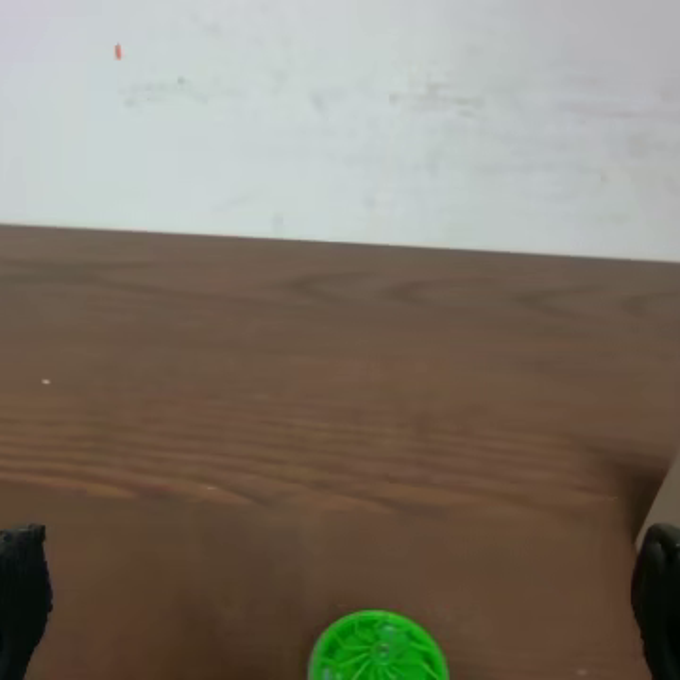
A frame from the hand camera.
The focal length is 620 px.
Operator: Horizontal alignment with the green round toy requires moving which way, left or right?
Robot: Right.
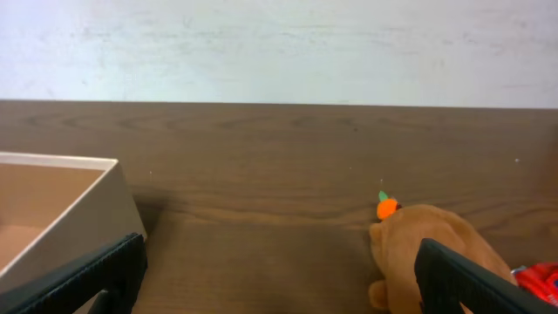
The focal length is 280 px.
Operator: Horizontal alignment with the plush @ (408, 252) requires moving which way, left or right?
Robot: Right.
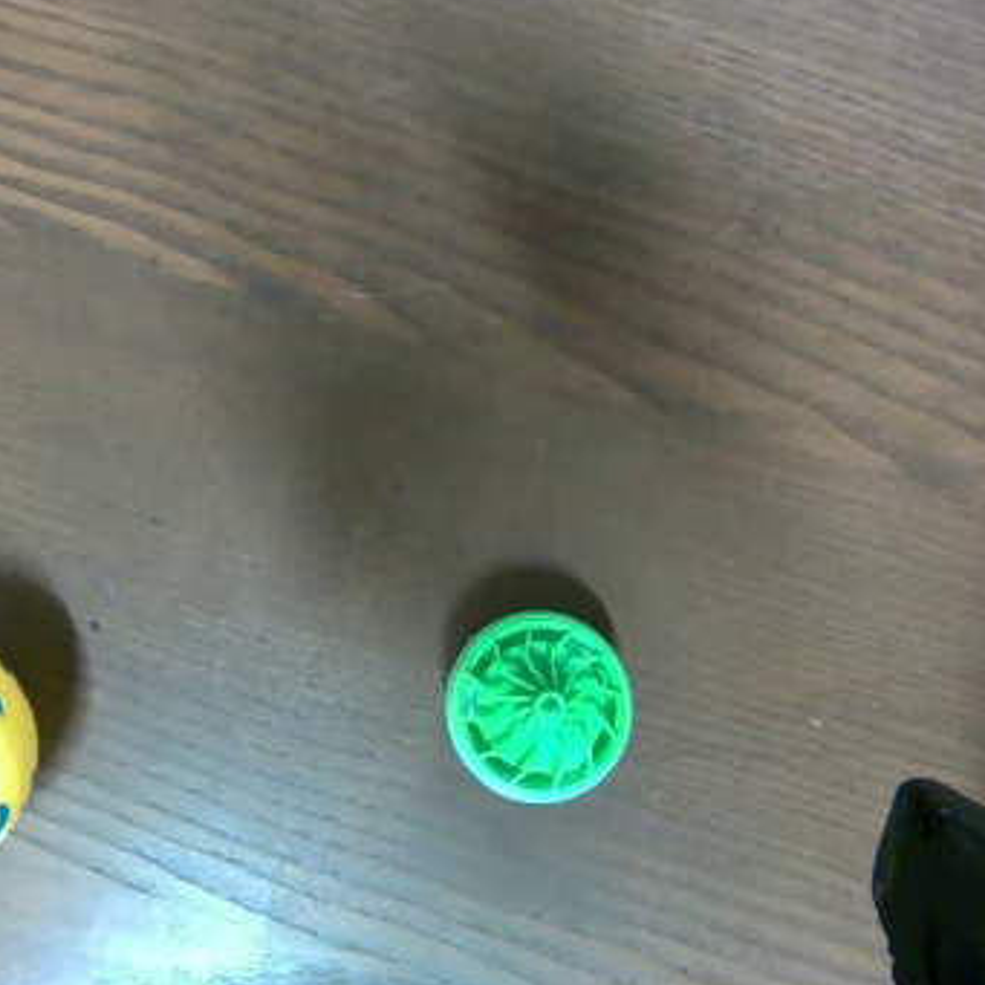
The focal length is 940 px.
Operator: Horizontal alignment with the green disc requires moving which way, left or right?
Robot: Right.
